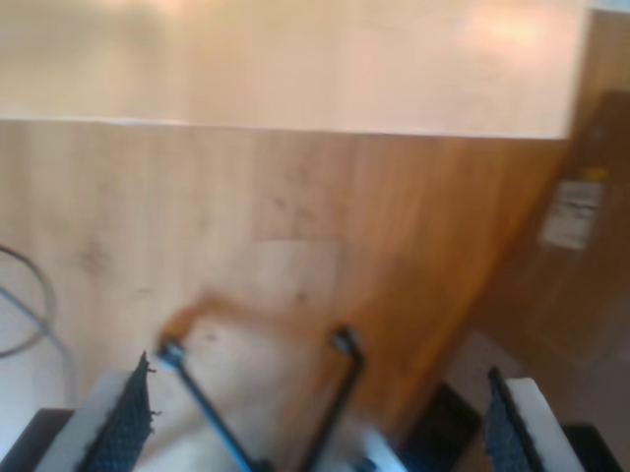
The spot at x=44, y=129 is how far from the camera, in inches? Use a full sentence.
The distance between the camera and the spot at x=44, y=129 comes out to 11.4in.
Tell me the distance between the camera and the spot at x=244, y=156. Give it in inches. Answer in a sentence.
The camera sees the spot at x=244, y=156 at a depth of 13.2in.
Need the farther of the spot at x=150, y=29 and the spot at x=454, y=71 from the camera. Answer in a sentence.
Given the spot at x=150, y=29 and the spot at x=454, y=71, the farther one from the lens is the spot at x=454, y=71.
